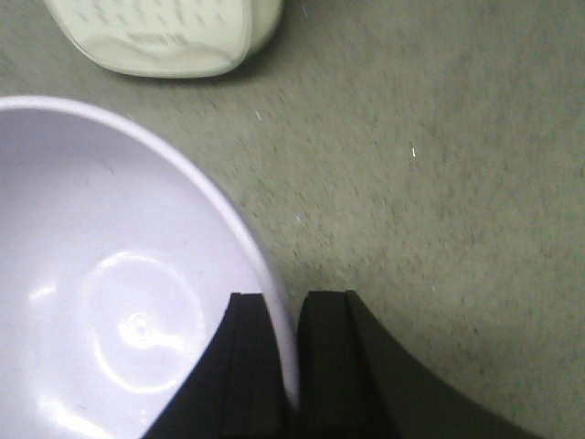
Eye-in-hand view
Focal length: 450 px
Operator: what is distance of the point at (304, 412) to the camera
(in millimetres)
Robot: The point at (304, 412) is at a depth of 75 mm.
Operator: what is distance of the point at (420, 16) to the camera
(in millimetres)
Robot: The point at (420, 16) is at a depth of 472 mm.
Operator: what is distance of the point at (499, 36) to the camera
(in millimetres)
Robot: The point at (499, 36) is at a depth of 461 mm.
Operator: what is distance of the point at (116, 33) to the camera
(in millimetres)
Robot: The point at (116, 33) is at a depth of 358 mm.
Operator: what is distance of the point at (97, 194) to the camera
(in millimetres)
Robot: The point at (97, 194) is at a depth of 143 mm.
Operator: what is distance of the point at (471, 206) to the camera
(in millimetres)
Robot: The point at (471, 206) is at a depth of 359 mm.
Operator: Range to the point at (291, 380)? (in millimetres)
Robot: The estimated depth of the point at (291, 380) from the camera is 89 mm.
